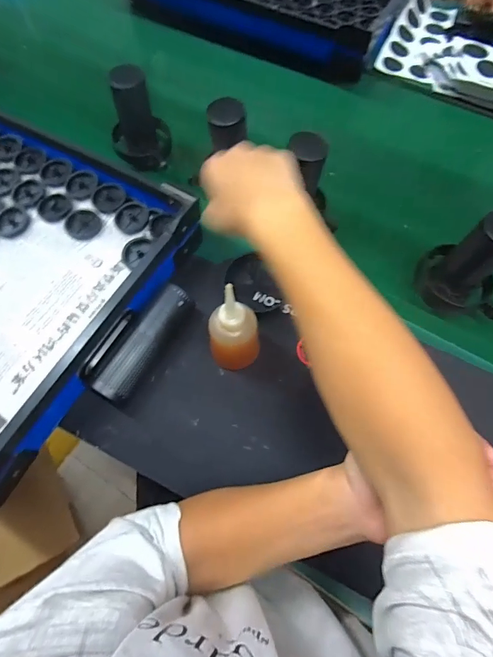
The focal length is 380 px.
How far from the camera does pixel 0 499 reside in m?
0.463

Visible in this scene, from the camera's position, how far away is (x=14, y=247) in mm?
583

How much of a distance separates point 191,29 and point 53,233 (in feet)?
2.414

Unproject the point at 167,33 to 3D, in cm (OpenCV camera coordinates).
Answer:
(-21.3, -79.4, 97.8)

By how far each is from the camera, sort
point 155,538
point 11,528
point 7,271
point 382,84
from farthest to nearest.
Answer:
point 11,528
point 382,84
point 7,271
point 155,538

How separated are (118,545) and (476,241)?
1.595 feet

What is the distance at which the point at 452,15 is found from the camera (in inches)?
34.27

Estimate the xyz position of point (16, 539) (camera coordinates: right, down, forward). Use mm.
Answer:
(-493, 449, 863)

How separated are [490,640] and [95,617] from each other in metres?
0.220

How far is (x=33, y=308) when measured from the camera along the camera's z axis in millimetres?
533

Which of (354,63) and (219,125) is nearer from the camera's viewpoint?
(219,125)

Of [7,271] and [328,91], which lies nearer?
[7,271]

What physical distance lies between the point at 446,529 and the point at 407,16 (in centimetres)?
107.7

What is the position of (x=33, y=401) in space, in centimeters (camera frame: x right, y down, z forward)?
(-23.7, 7.9, 43.6)

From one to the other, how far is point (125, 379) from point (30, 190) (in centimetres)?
37.8

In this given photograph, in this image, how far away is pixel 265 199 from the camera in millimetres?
289

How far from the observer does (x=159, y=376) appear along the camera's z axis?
0.522 m

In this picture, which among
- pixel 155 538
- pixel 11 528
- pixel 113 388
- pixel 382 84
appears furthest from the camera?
pixel 11 528

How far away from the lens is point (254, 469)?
1.597ft

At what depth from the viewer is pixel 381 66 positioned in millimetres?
781

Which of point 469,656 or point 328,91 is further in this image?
point 328,91

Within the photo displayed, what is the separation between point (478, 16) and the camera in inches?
32.77

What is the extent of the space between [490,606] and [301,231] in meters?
0.241
